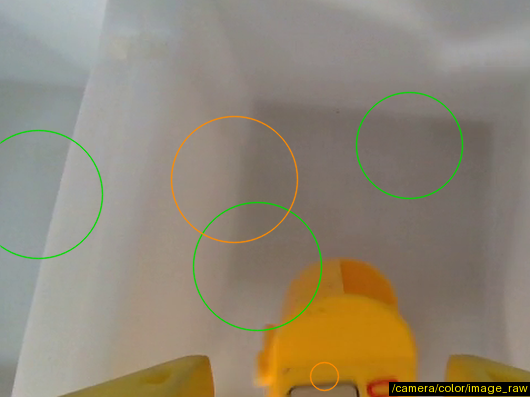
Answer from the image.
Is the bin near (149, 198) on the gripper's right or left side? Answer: left
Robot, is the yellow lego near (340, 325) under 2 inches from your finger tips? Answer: yep
